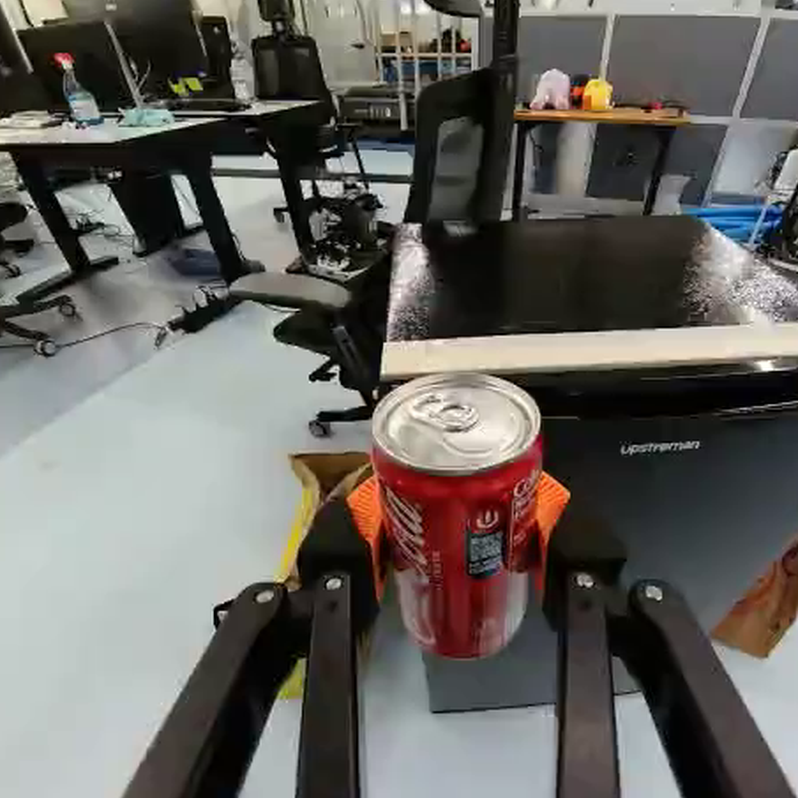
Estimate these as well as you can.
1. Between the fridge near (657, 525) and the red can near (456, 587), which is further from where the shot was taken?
fridge
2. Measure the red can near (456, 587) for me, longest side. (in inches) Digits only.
4.6
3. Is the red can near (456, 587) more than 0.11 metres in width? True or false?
False
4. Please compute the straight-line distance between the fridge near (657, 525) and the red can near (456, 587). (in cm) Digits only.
38.3
